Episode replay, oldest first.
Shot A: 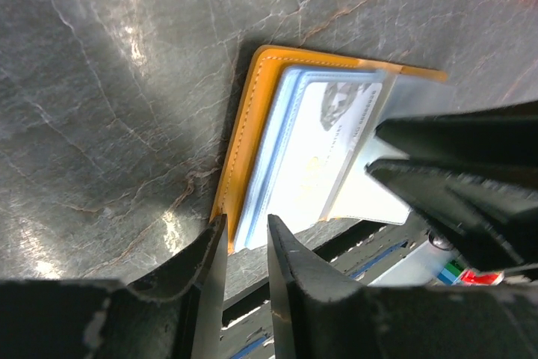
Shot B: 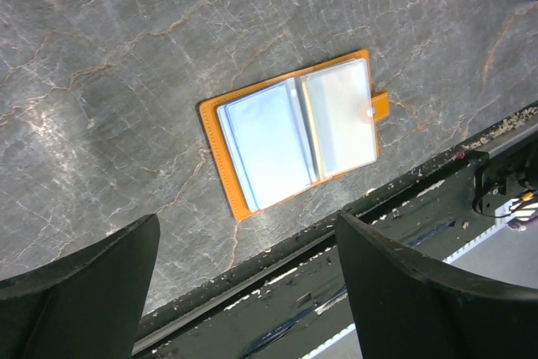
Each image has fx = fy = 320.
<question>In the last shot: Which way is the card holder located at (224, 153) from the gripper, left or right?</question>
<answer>Left</answer>
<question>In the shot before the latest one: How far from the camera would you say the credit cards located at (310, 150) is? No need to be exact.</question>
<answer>0.15m</answer>
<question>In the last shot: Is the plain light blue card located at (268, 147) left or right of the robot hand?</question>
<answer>Right</answer>
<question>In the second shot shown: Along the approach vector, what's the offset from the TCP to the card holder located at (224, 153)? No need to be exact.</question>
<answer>0.10m</answer>
